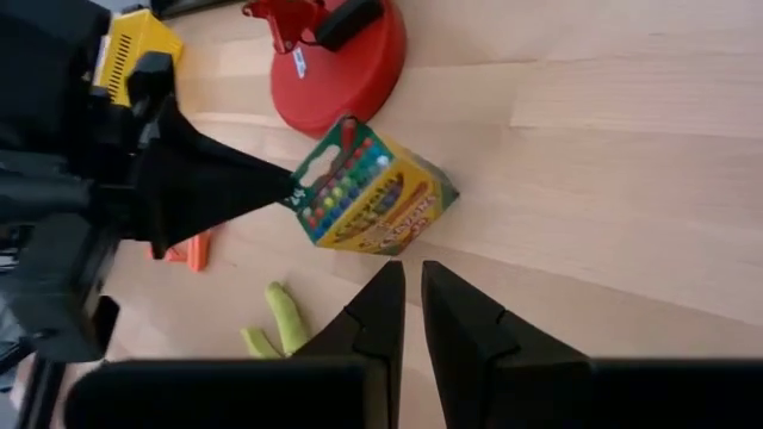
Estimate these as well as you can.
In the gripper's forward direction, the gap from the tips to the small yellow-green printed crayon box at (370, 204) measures 4.6 inches.
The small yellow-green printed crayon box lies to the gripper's left.
